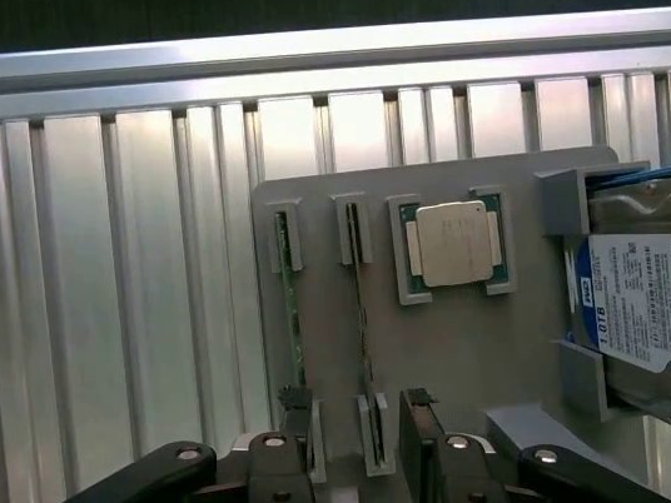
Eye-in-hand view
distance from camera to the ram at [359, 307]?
About 0.259 m.

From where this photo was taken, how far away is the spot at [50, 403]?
About 0.275 m.

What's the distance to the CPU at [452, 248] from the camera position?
About 0.259 m.

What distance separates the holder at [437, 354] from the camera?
About 0.274 m.

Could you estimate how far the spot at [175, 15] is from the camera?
About 1.093 m.

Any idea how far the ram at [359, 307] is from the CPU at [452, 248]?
About 0.058 m.

